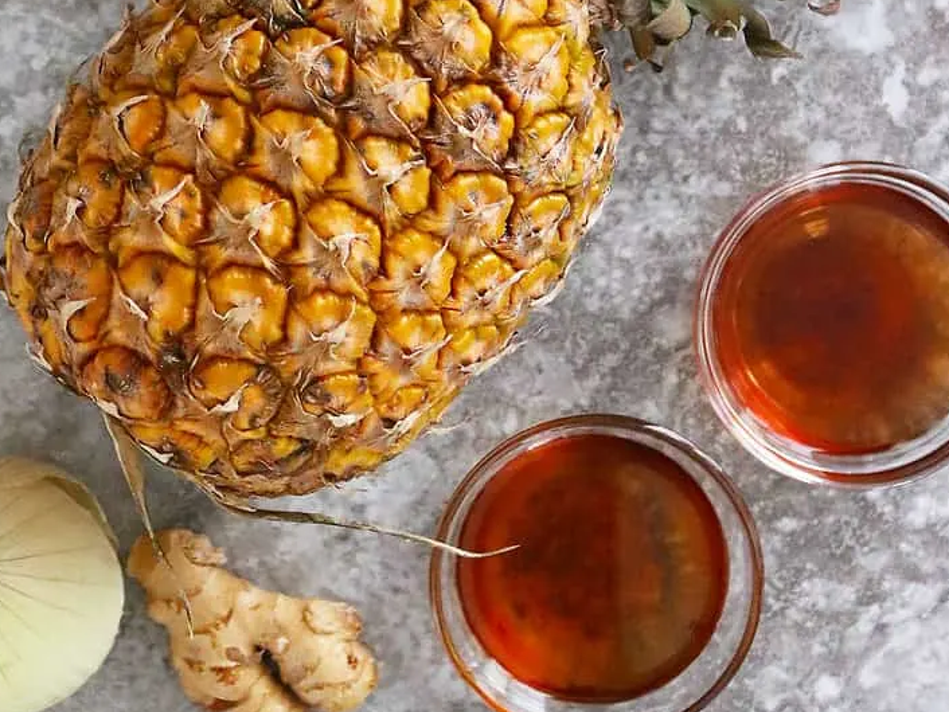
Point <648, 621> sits 63.7 cm from the camera.
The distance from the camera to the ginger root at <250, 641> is 64.8 cm.
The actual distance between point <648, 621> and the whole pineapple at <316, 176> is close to 19.6 cm.
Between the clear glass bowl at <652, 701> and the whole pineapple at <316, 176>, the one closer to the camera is the whole pineapple.
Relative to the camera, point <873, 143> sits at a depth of 66.9 cm.
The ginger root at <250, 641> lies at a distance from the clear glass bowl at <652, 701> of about 12.1 cm.
